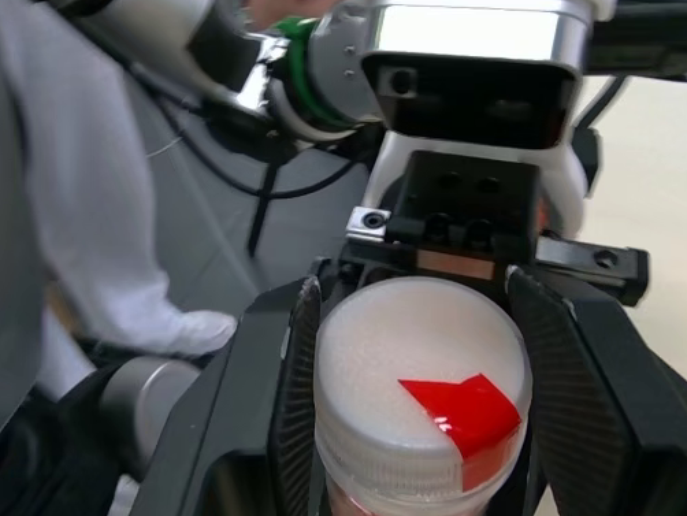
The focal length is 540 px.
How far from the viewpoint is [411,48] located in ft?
0.29

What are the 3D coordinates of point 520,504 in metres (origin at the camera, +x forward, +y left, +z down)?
(0.101, -0.034, 0.047)

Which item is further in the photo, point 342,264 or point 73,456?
point 73,456

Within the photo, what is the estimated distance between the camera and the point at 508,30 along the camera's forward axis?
0.274 feet

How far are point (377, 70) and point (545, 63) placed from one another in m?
0.03

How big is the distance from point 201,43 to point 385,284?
0.766 feet

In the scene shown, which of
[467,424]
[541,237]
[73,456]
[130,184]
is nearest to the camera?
[467,424]

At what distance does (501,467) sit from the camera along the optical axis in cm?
8.4

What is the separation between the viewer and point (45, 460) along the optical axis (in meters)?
0.34

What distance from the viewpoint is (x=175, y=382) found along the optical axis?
0.42 meters

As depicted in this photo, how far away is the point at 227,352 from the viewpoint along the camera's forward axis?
0.234ft

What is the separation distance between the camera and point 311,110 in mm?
285

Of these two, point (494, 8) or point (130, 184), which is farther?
point (130, 184)

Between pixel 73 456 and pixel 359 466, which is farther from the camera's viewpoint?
pixel 73 456

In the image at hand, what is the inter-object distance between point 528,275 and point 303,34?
21.3 centimetres

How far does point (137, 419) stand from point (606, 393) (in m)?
0.38

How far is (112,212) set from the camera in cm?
90.2

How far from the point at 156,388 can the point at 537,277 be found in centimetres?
37.2

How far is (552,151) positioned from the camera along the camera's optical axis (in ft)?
0.44

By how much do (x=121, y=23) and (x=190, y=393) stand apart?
256 mm

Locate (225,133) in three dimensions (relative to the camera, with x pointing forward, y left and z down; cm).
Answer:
(32.8, 7.2, -7.6)

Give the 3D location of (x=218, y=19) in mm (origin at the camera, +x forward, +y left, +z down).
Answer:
(290, 68, -129)

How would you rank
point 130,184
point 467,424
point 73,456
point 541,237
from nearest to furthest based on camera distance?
point 467,424 < point 541,237 < point 73,456 < point 130,184
